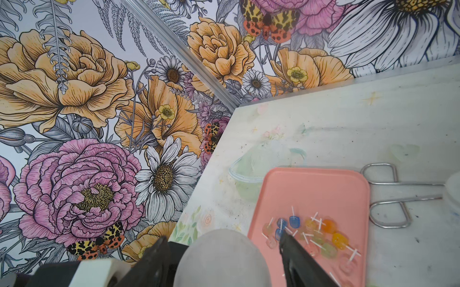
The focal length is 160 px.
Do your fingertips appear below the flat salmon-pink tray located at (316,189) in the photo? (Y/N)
Y.

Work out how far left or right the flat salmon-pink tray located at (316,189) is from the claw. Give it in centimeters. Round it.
19 right

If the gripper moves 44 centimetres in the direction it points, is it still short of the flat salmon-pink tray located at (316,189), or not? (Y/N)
N.

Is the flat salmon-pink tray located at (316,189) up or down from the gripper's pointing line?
down

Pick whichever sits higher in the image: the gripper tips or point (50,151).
Point (50,151).

